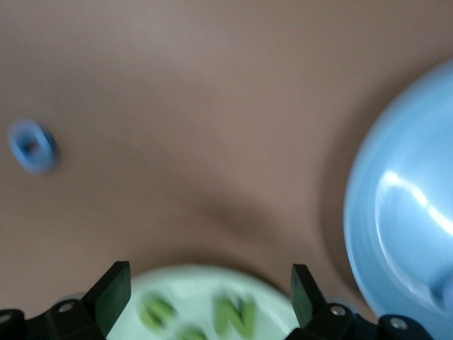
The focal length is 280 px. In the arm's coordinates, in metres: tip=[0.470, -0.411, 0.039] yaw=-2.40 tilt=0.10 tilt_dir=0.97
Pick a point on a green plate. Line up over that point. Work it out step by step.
Green plate: at (199, 282)
Where the gripper would land: (220, 251)
Error right in the image ~ -0.015 m
Error up in the image ~ -0.020 m
Image right, in the arm's axes = (cos(yaw), sin(yaw)) = (cos(-2.40), sin(-2.40)) = (-0.737, -0.675)
Image up, in the arm's axes = (-sin(yaw), cos(yaw)) = (0.675, -0.737)
Move = error right * image right + error up * image up = -0.015 * (-0.737, -0.675) + (-0.020) * (0.675, -0.737) = (-0.002, 0.025) m
Target = tip + move = (0.470, -0.411) + (-0.002, 0.025) = (0.468, -0.386) m
Length of the move = sqrt((-0.002)**2 + 0.025**2) = 0.025 m
Lined up to begin with (within 0.02 m)? 0.025 >= 0.02, so no
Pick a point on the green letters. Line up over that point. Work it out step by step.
Green letters: at (238, 316)
Where the gripper would land: (220, 251)
Error right in the image ~ 0.013 m
Error up in the image ~ -0.046 m
Image right, in the arm's axes = (cos(yaw), sin(yaw)) = (cos(-2.40), sin(-2.40)) = (-0.737, -0.675)
Image up, in the arm's axes = (-sin(yaw), cos(yaw)) = (0.675, -0.737)
Move = error right * image right + error up * image up = 0.013 * (-0.737, -0.675) + (-0.046) * (0.675, -0.737) = (-0.041, 0.025) m
Target = tip + move = (0.470, -0.411) + (-0.041, 0.025) = (0.429, -0.386) m
Length of the move = sqrt((-0.041)**2 + 0.025**2) = 0.048 m
Lined up to begin with (within 0.02 m)? 0.048 >= 0.02, so no
